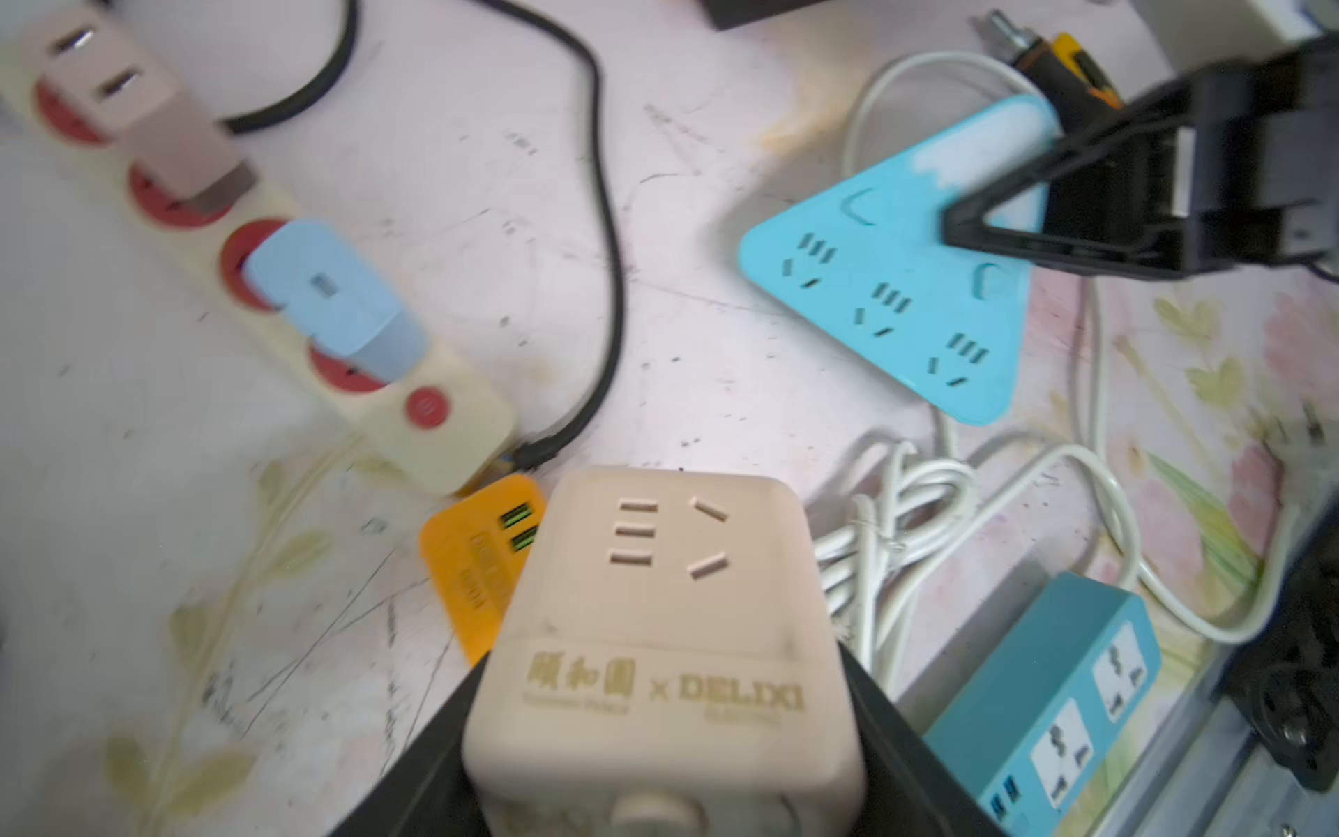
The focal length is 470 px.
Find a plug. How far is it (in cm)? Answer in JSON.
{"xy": [662, 713], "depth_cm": 6.2}
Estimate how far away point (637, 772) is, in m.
0.058
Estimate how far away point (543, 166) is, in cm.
25.1
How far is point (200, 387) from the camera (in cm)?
19.8
